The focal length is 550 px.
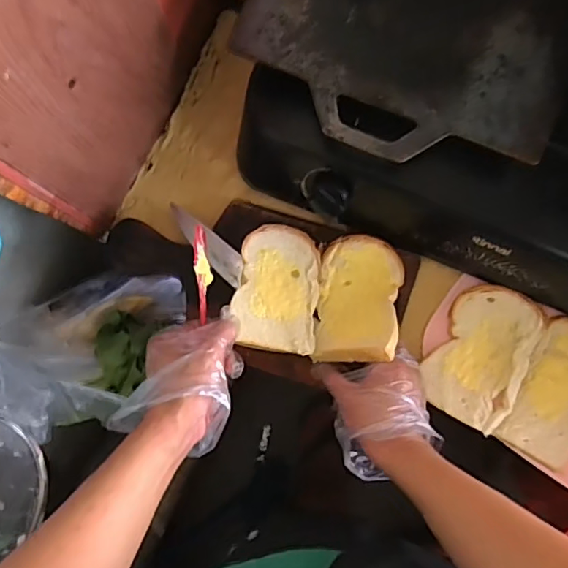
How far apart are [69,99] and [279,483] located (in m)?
1.172

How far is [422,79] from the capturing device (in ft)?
1.612

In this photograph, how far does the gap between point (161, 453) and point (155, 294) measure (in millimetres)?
366

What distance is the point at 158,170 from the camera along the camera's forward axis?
2.168 feet

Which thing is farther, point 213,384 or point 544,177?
point 544,177

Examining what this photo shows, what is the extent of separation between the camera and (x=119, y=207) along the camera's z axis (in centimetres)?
64.9

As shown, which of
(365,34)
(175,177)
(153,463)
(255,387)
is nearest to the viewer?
(153,463)

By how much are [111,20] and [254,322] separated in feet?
0.990

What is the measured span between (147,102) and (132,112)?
0.027 metres

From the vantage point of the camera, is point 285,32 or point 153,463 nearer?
point 153,463

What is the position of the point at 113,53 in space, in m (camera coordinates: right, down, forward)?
(-0.152, -0.206, 0.490)

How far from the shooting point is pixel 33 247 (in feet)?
2.346

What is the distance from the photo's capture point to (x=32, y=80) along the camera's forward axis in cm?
40.0

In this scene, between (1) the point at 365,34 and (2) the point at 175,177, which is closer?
(1) the point at 365,34

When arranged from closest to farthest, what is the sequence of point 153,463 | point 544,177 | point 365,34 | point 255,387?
point 153,463
point 365,34
point 544,177
point 255,387

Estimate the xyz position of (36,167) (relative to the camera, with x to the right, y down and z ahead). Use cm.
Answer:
(-20.9, -9.9, 46.1)

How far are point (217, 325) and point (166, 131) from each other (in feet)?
0.903

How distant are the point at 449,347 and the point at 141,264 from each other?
1.210 feet

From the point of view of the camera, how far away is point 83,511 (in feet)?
1.301

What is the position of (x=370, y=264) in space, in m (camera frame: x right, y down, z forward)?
(0.095, -0.021, 0.599)

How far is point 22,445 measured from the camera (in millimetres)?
719

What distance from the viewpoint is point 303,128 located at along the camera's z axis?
1.879 feet

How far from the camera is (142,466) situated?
43.4cm
